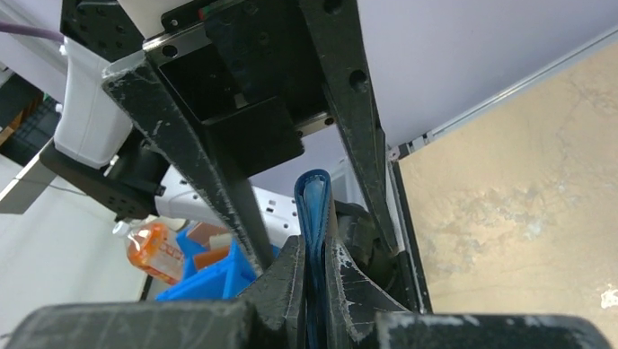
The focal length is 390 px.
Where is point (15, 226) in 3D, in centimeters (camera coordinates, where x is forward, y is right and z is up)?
(237.7, -175.8, -31.4)

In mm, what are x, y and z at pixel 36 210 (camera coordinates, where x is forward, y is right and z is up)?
(2521, -1734, -230)

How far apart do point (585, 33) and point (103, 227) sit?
300.9 centimetres

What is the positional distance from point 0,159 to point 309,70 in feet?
9.98

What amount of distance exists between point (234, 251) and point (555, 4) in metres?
0.63

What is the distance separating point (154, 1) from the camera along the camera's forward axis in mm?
152

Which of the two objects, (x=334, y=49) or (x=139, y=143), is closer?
(x=334, y=49)

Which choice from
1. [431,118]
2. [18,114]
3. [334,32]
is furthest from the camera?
[18,114]

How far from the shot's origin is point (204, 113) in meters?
0.19

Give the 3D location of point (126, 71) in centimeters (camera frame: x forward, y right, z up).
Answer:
(15.0, -6.9, 3.9)

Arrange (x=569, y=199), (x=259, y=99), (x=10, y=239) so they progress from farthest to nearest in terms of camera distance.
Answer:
(x=10, y=239)
(x=569, y=199)
(x=259, y=99)

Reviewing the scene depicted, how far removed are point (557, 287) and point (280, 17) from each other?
0.41 m

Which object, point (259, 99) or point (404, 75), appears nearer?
point (259, 99)

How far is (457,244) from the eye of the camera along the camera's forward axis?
0.51 metres

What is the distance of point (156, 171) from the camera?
460 millimetres

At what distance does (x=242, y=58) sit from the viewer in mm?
168

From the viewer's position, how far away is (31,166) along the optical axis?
1064 mm

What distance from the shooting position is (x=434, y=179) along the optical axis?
1.996 feet

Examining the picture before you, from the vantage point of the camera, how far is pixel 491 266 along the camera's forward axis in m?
0.46

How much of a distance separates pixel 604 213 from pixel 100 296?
284.6cm

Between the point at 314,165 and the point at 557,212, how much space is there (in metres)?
0.47

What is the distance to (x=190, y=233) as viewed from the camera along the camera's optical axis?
77.1 cm
